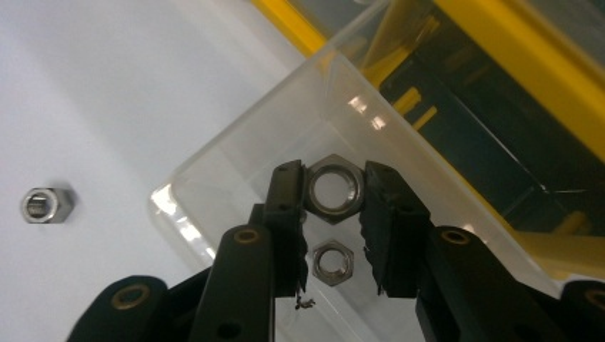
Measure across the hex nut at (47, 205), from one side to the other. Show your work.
Physical size ≈ 2.0 cm
Opposite edges: (47, 188), (47, 223)
Size in the image = 223 − 188 = 35 px
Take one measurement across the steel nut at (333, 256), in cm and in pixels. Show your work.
Physical size ≈ 2.2 cm
Opposite edges: (333, 240), (333, 285)
Size in the image = 285 − 240 = 45 px
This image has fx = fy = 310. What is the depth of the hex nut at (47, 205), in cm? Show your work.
Distance from the camera = focal length × physical size ÷ size in the image = 310 × 2.0 ÷ 35 = 17.7 cm
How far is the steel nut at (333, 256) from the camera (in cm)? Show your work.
Distance from the camera = focal length × physical size ÷ size in the image = 310 × 2.2 ÷ 45 = 15.2 cm
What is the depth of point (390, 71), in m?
0.181
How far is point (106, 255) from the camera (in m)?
0.186
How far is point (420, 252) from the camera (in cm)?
7.2
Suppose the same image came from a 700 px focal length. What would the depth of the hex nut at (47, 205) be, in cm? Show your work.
Distance from the camera = focal length × physical size ÷ size in the image = 700 × 2.0 ÷ 35 = 40.0 cm
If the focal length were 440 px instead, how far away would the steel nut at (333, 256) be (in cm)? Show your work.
Distance from the camera = focal length × physical size ÷ size in the image = 440 × 2.2 ÷ 45 = 21.5 cm
